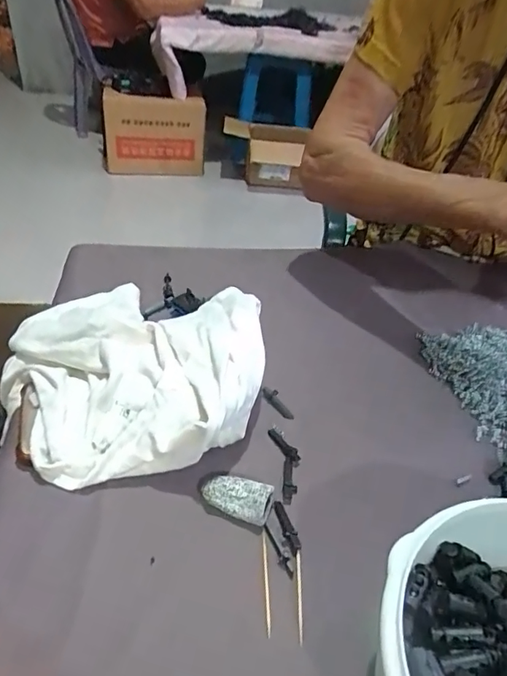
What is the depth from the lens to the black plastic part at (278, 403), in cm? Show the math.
Opposite edges: (264, 386), (290, 420)
True size across the line of sight ≈ 3.5 cm
Size in pixels = √((290 − 264)² + (420 − 386)²) = 43 px
Focal length ≈ 490 px
Depth = focal length × true size ÷ size in pixels = 490 × 3.5 ÷ 43 = 39.9 cm
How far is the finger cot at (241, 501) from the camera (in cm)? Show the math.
Opposite edges: (201, 486), (270, 509)
True size across the line of sight ≈ 4.9 cm
Size in pixels = √((270 − 201)² + (509 − 486)²) = 73 px
Depth = focal length × true size ÷ size in pixels = 490 × 4.9 ÷ 73 = 32.9 cm
